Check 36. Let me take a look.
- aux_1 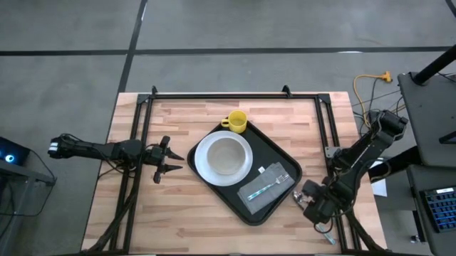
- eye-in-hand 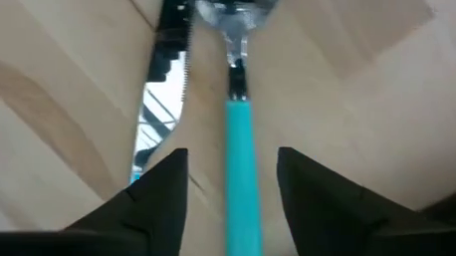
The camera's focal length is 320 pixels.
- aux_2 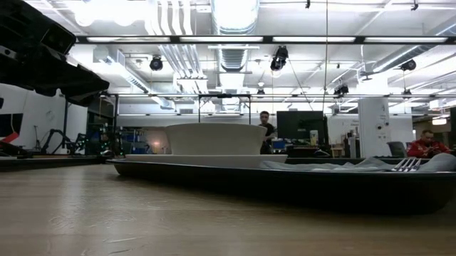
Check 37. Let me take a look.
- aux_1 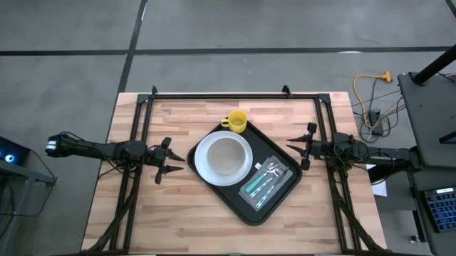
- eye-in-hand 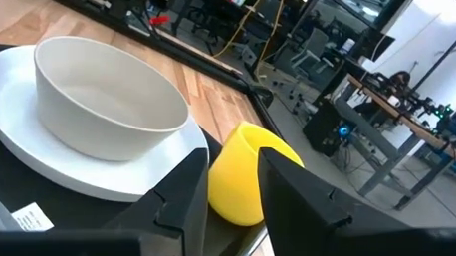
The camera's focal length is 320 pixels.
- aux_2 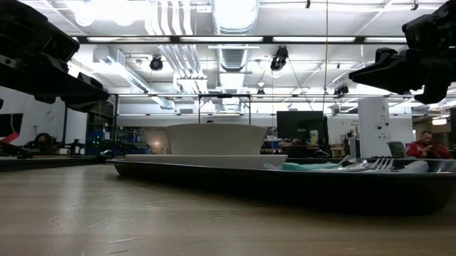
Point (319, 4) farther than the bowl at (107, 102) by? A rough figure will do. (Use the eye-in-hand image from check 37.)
Around 172 inches deeper.
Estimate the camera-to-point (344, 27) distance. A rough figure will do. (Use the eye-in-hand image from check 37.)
Looks like 195 inches.
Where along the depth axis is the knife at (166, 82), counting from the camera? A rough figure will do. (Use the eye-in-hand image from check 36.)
The depth is 6 inches.
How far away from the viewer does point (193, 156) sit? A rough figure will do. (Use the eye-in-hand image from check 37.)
Estimated at 4 inches.
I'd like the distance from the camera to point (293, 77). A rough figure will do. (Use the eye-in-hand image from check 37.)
I'd say 192 inches.
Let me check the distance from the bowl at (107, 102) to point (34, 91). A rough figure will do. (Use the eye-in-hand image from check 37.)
Roughly 3 inches.
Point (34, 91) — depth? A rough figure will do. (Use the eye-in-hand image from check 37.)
About 14 inches.
